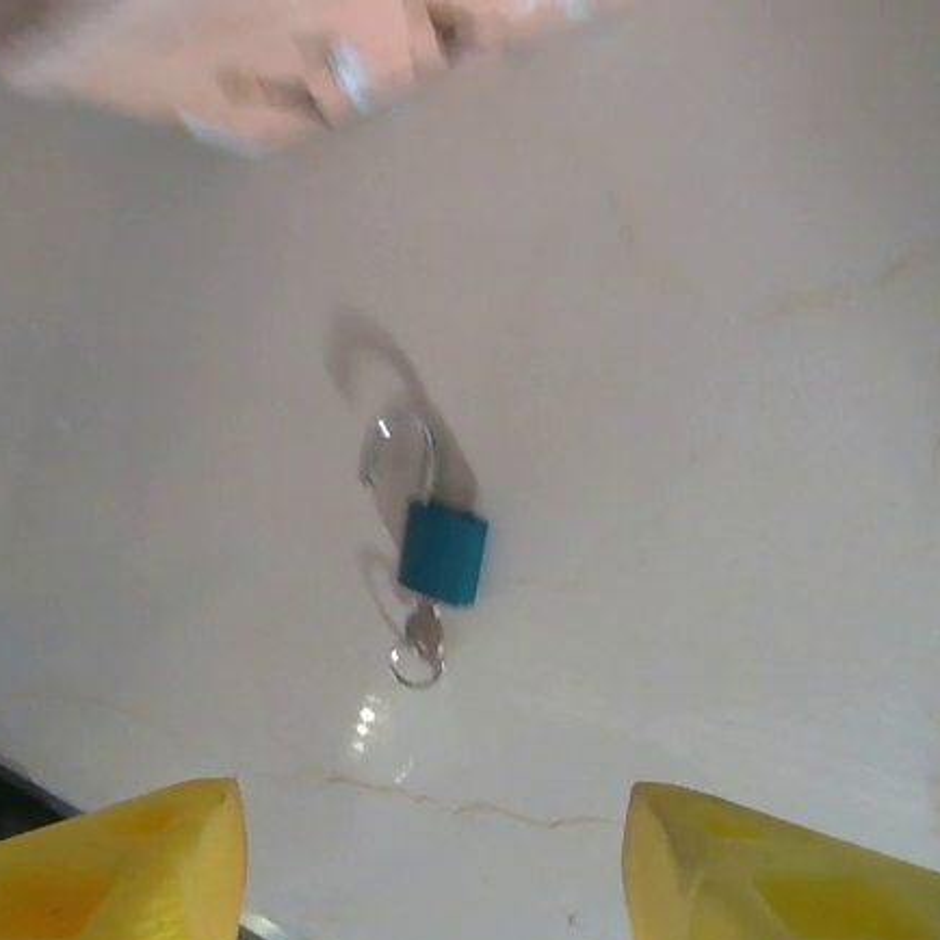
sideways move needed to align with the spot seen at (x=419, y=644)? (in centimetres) left: 0.4 cm
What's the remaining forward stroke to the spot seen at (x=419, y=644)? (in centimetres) approx. 13.9 cm
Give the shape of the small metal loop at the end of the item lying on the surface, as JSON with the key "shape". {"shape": "ring"}
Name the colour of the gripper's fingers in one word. Yellow
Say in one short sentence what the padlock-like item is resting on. It is resting on a pale, smooth surface with faint veins.
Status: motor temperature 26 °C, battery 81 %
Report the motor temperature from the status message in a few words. 26 °C
